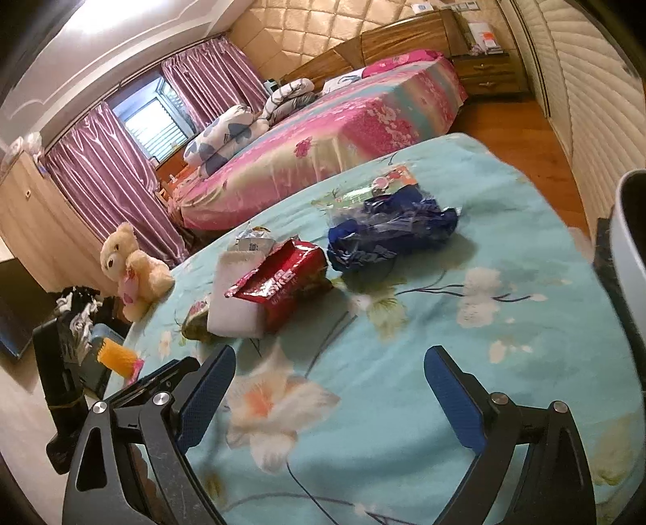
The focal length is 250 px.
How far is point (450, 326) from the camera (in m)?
0.124
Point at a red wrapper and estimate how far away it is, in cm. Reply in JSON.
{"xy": [292, 272], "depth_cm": 16.4}
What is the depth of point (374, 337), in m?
0.145
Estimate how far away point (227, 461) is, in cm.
13.0
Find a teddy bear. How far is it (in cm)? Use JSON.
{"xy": [144, 278], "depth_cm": 40.6}
